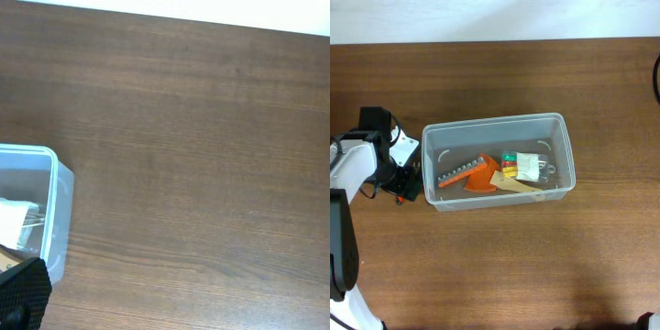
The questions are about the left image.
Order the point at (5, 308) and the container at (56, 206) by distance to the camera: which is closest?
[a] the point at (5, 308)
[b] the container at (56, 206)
a
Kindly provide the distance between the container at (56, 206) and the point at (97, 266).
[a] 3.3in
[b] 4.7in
b
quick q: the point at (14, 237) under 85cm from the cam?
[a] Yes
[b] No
a
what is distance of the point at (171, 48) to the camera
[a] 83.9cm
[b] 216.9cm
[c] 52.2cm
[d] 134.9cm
c
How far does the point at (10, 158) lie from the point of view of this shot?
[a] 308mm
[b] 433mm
b
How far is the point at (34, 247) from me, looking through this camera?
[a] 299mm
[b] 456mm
b
